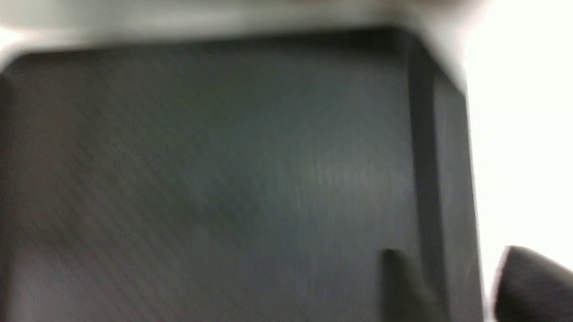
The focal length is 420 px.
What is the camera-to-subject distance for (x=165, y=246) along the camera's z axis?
1.183 feet

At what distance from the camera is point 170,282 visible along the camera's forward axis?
0.352m

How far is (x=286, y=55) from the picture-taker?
392mm

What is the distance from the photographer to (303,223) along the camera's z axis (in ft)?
1.151

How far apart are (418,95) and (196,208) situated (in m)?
0.213

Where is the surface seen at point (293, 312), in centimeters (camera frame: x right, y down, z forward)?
(0.5, 12.0, 33.3)

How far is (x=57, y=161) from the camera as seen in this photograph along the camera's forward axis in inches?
15.78

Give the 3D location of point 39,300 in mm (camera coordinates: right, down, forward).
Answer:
(-211, 119, 368)

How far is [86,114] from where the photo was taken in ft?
1.341

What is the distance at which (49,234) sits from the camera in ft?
1.254

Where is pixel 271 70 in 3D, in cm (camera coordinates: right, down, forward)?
(-1.4, -8.3, 39.0)

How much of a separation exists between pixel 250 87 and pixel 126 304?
8.40 inches

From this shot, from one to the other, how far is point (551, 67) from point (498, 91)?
0.049 metres

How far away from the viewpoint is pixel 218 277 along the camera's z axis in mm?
347

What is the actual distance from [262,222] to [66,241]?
17.5 cm

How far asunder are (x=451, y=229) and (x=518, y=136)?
0.105 m

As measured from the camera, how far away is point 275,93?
1.256 feet

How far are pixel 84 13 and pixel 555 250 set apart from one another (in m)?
0.469
